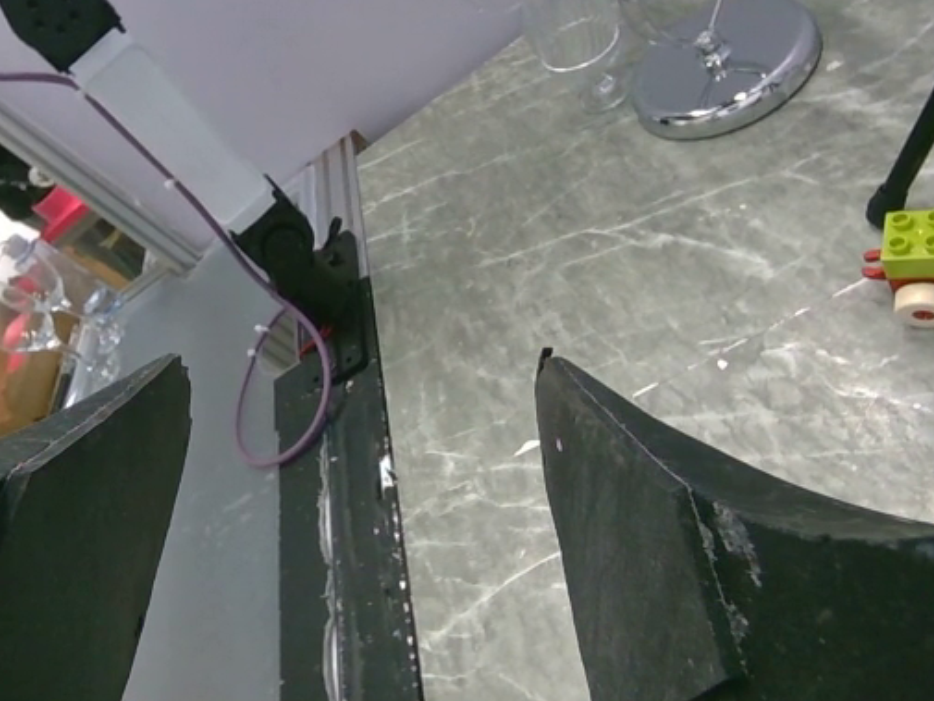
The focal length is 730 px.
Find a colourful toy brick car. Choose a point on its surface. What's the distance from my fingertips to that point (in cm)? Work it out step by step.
Where the fingertips would meet: at (360, 370), depth ≈ 14.9 cm
Colourful toy brick car: at (918, 261), depth ≈ 37.5 cm
Ahead = object depth - fingertip depth = 37.5 - 14.9 = 22.6 cm
Right of the fingertips ≈ 28.3 cm
Down from the fingertips ≈ -2.8 cm
Straight-line distance = sqrt(ahead^2 + right^2 + down^2) = sqrt(22.6^2 + 28.3^2 + (-2.8)^2) = 36.3 cm
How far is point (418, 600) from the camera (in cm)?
49.7
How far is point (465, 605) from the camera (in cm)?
47.3
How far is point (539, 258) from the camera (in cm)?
61.5
